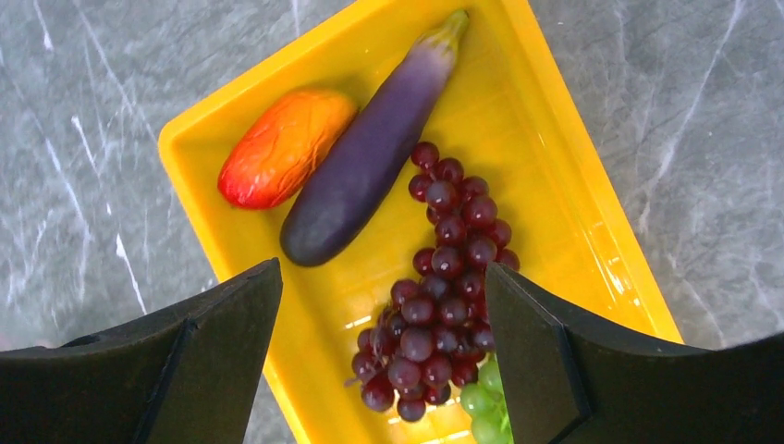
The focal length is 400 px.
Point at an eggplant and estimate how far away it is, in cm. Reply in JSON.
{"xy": [349, 184], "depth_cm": 26.2}
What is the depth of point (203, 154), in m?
0.28
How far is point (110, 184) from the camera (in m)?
0.36
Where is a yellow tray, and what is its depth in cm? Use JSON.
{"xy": [505, 124], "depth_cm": 27.4}
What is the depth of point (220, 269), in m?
0.27
